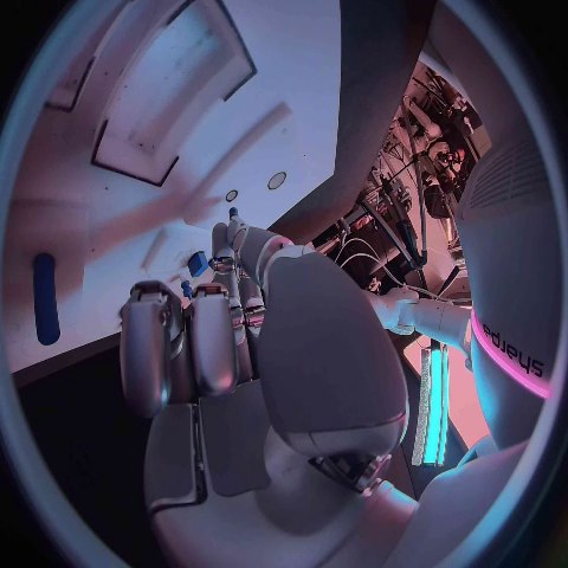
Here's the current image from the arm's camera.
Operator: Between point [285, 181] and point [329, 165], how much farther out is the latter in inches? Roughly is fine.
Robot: Roughly 1 inch.
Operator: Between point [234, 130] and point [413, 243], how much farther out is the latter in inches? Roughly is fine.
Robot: Roughly 18 inches.
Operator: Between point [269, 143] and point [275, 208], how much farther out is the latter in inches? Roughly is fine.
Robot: Roughly 4 inches.
